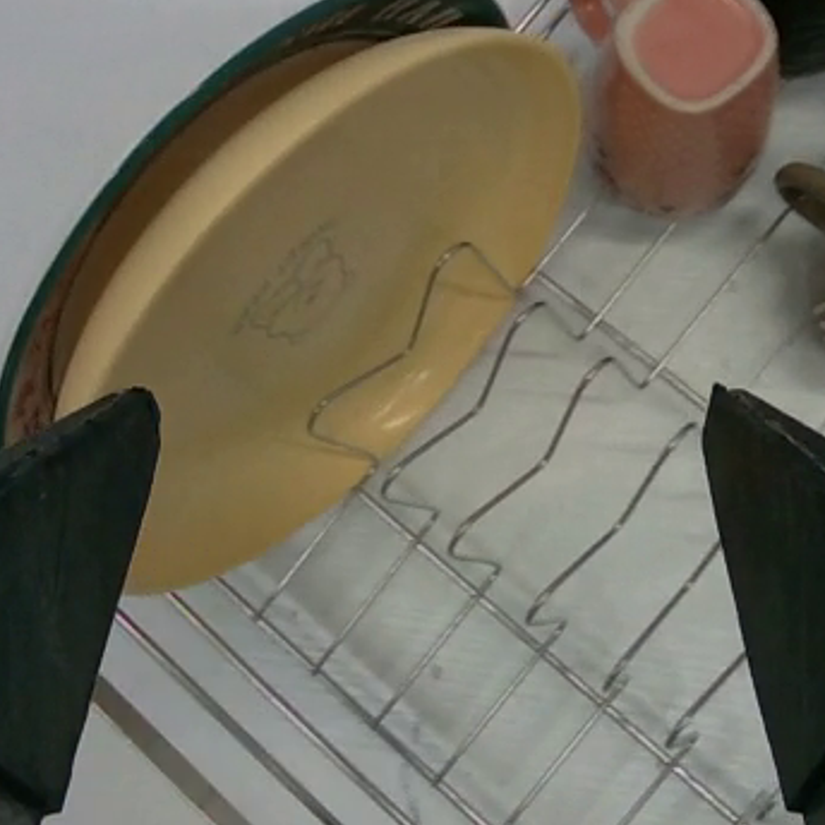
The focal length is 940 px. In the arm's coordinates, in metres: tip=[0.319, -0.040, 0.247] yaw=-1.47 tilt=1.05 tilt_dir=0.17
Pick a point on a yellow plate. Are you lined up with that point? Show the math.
Yellow plate: pixel (279, 274)
Going straight down, the gripper lands at: (513, 477)
Error right in the picture ≈ -0.058 m
Error up in the picture ≈ 0.054 m
Picture right, in the arm's axes = (cos(yaw), sin(yaw)) = (cos(-1.47), sin(-1.47)) = (0.101, -0.995)
Picture up, in the arm's axes = (-sin(yaw), cos(yaw)) = (0.995, 0.101)
Move = error right * picture right + error up * picture up = -0.058 * (0.101, -0.995) + 0.054 * (0.995, 0.101) = (0.048, 0.063) m
Target = tip + move = (0.319, -0.040) + (0.048, 0.063) = (0.367, 0.023) m
Distance to move = sqrt(0.048^2 + 0.063^2) = 0.079 m
Lined up (within 0.02 m)? 0.079 >= 0.02, so no
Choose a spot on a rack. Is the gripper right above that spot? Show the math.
Rack: pixel (497, 639)
Going straight down, the gripper lands at: (513, 477)
Error right in the picture ≈ -0.006 m
Error up in the picture ≈ -0.063 m
Picture right, in the arm's axes = (cos(yaw), sin(yaw)) = (cos(-1.47), sin(-1.47)) = (0.101, -0.995)
Picture up, in the arm's axes = (-sin(yaw), cos(yaw)) = (0.995, 0.101)
Move = error right * picture right + error up * picture up = -0.006 * (0.101, -0.995) + (-0.063) * (0.995, 0.101) = (-0.063, 0.000) m
Target = tip + move = (0.319, -0.040) + (-0.063, 0.000) = (0.256, -0.040) m
Distance to move = sqrt((-0.063)^2 + 0.000^2) = 0.063 m
Lined up (within 0.02 m)? 0.063 >= 0.02, so no
